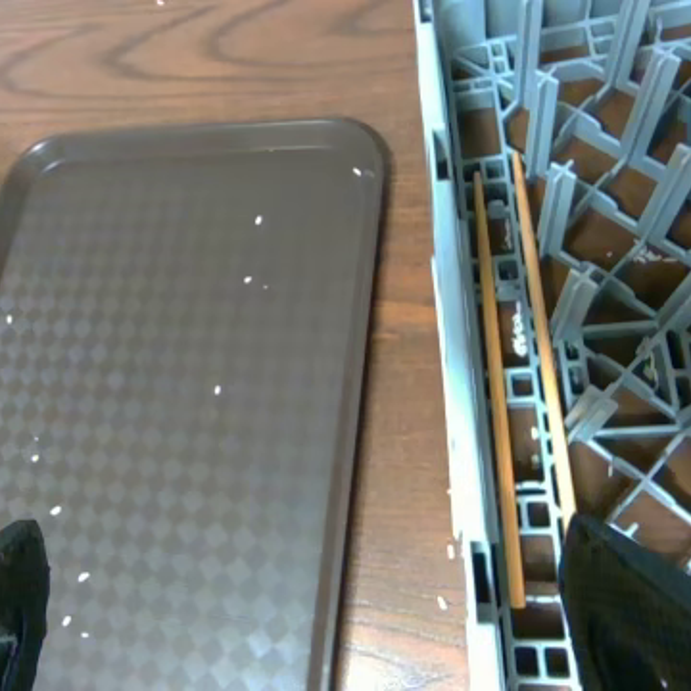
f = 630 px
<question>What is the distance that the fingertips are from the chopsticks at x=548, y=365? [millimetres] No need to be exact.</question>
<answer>263 millimetres.</answer>
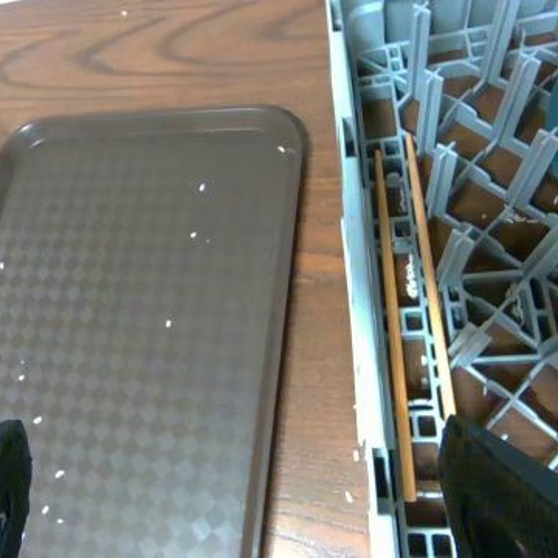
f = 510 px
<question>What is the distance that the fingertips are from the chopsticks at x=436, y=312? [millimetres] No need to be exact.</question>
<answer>266 millimetres.</answer>
